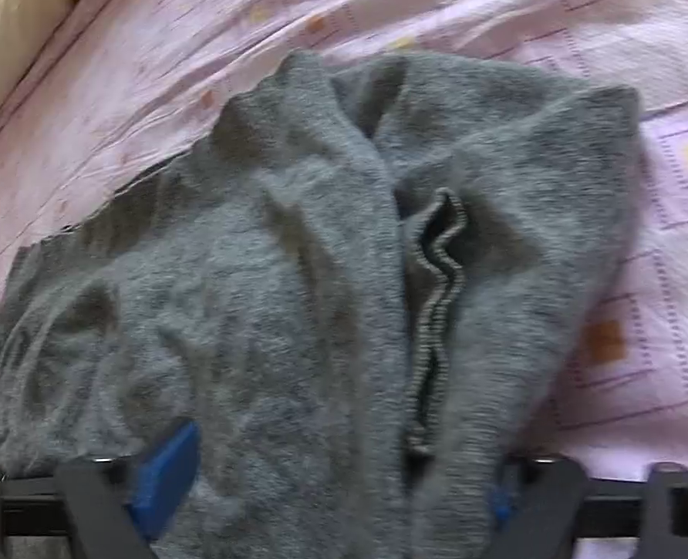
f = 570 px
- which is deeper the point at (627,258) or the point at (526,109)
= point at (526,109)
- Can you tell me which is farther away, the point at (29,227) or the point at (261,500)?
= point at (29,227)
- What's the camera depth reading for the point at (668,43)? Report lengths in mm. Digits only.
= 149
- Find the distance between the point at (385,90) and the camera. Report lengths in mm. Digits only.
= 207
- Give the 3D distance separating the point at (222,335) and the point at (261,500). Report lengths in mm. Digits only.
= 60
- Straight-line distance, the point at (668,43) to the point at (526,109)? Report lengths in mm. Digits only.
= 53
